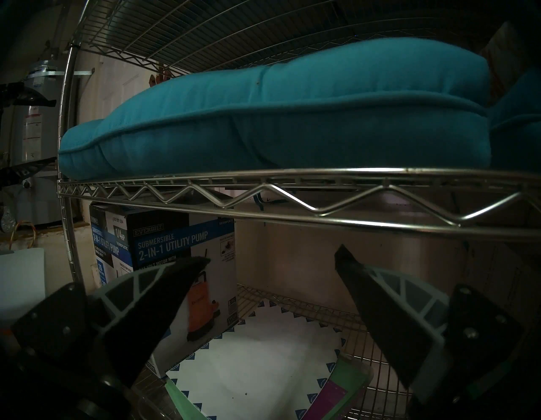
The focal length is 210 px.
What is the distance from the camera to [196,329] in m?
0.40

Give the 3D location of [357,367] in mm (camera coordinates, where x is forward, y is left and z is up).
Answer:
(330, -165, -300)

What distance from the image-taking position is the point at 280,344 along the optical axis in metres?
0.39

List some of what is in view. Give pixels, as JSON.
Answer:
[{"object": "cushion", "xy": [263, 117]}]

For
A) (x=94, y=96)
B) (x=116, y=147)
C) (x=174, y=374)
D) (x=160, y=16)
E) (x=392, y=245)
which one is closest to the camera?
(x=116, y=147)

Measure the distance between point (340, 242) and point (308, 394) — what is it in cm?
39.5

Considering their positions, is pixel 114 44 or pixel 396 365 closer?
pixel 396 365

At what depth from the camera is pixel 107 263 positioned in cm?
35.8

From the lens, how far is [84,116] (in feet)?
4.88

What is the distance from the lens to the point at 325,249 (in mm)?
611

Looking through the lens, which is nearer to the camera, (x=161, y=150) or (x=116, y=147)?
(x=161, y=150)

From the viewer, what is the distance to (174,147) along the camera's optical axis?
144 mm

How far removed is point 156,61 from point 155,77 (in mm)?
477

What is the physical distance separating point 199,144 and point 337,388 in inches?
16.15

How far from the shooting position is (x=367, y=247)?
0.56 m

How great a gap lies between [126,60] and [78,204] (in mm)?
1823

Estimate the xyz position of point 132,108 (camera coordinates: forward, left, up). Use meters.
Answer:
(0.161, 0.117, 0.083)

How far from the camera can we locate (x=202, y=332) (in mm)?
418
